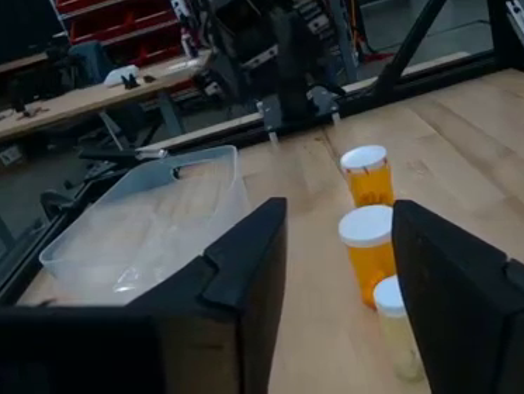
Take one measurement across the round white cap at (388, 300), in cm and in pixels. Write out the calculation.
Physical size ≈ 2.3 cm
Edges: (383, 281), (392, 316)
Size in pixels = √((392 - 383)² + (316 - 281)²) = 36 px
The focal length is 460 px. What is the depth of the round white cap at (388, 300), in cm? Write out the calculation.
Distance = focal length × physical size / size in pixels = 460 × 2.3 / 36 = 29.4 cm
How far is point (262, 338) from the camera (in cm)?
7.6
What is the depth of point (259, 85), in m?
0.539
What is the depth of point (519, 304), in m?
0.060
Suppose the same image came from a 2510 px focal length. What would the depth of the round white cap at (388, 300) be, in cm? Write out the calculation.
Distance = focal length × physical size / size in pixels = 2510 × 2.3 / 36 = 160.4 cm
